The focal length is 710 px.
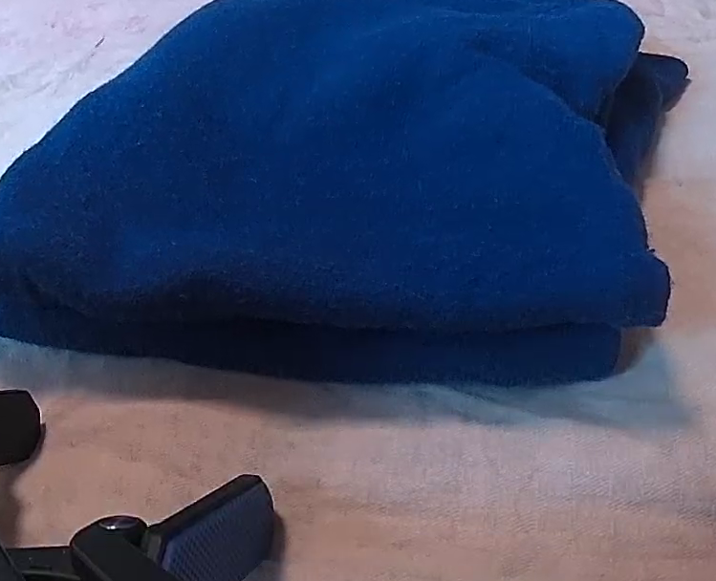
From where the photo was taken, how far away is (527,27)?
233mm

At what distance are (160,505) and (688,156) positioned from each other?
0.689 feet

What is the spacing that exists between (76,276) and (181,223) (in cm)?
3.1

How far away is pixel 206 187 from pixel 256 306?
0.168 ft

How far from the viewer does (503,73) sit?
199 mm

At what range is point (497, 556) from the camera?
0.426ft

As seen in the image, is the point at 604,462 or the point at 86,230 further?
the point at 86,230

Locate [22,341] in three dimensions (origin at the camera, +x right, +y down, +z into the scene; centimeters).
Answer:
(-10.2, 1.4, 19.8)

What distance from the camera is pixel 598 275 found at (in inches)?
5.55

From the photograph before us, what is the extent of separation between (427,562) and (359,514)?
0.061 ft

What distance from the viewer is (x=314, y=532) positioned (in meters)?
0.141

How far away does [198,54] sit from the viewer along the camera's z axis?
0.835 feet

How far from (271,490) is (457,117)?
0.108 m

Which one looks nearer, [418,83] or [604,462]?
[604,462]

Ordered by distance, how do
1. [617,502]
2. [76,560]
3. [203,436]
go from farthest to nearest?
[203,436], [617,502], [76,560]

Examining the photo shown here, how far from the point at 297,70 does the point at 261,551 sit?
16.5 centimetres

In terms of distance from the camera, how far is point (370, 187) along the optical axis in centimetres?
18.1

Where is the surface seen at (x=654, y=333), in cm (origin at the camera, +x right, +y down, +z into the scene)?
(7.5, 1.1, 17.0)

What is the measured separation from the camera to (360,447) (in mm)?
157

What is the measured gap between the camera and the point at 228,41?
0.260m

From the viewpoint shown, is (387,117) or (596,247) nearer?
(596,247)

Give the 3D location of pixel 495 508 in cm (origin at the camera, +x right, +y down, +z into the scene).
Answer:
(2.7, 4.5, 13.9)

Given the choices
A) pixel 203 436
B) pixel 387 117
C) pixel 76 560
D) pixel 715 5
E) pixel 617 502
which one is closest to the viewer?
pixel 76 560
